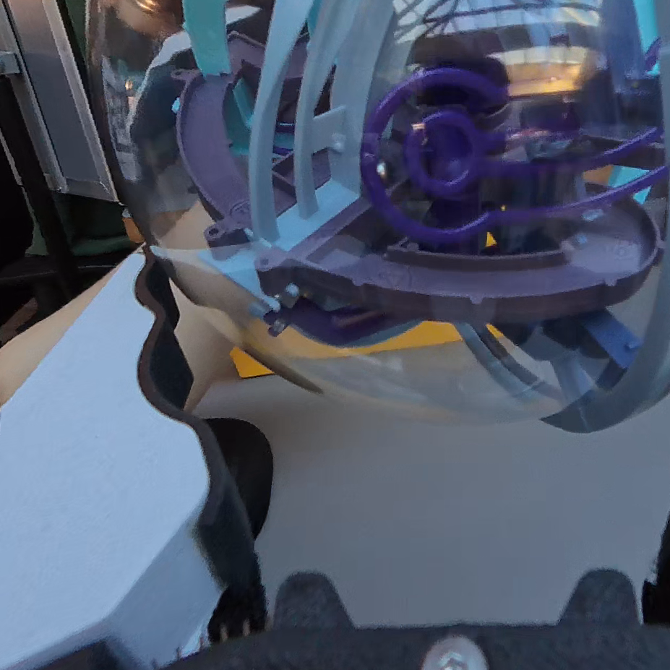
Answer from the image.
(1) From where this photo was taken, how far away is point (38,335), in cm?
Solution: Its depth is about 38.4 cm.
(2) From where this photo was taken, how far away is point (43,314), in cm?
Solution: Its depth is about 121.3 cm.
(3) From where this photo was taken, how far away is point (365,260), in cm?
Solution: Its depth is about 9.6 cm.
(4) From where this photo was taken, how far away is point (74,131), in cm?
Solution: Its depth is about 69.8 cm.
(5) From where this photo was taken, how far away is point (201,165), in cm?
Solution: Its depth is about 10.9 cm.
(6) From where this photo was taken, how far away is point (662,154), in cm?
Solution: Its depth is about 7.2 cm.
